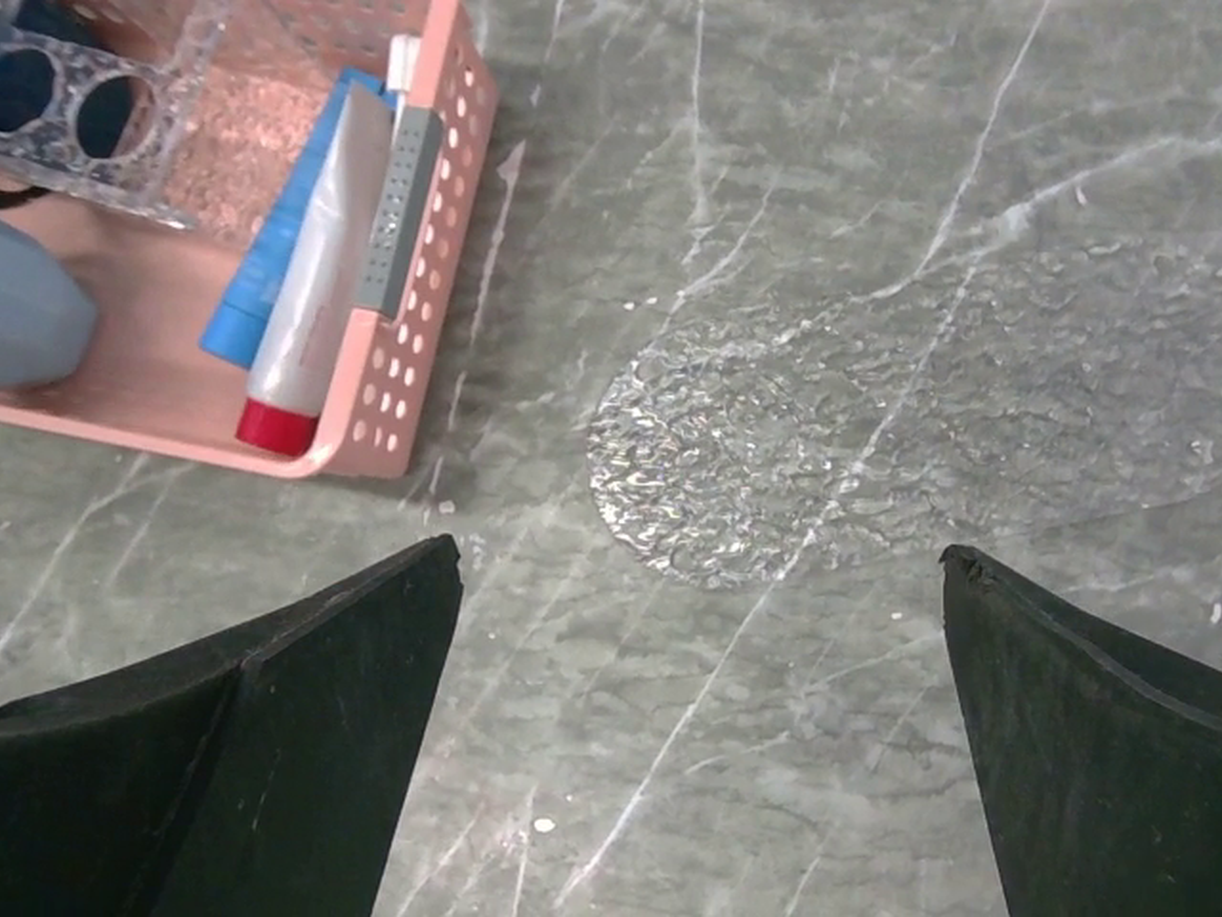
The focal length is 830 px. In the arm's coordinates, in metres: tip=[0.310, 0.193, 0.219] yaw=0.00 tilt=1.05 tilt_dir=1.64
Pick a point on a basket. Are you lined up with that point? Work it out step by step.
Basket: at (151, 400)
Spot straight below the gripper: (771, 583)
Error right in the image ≈ -0.293 m
Error up in the image ≈ 0.084 m
Image right, in the arm's axes = (cos(yaw), sin(yaw)) = (cos(0.00), sin(0.00)) = (1.000, 0.000)
Image up, in the arm's axes = (-sin(yaw), cos(yaw)) = (0.000, 1.000)
Move = error right * image right + error up * image up = -0.293 * (1.000, 0.000) + 0.084 * (0.000, 1.000) = (-0.293, 0.084) m
Goal = tip + move = (0.310, 0.193) + (-0.293, 0.084) = (0.017, 0.277) m
Distance to move = sqrt((-0.293)^2 + 0.084^2) = 0.305 m
Lined up (within 0.02 m)? 0.305 >= 0.02, so no
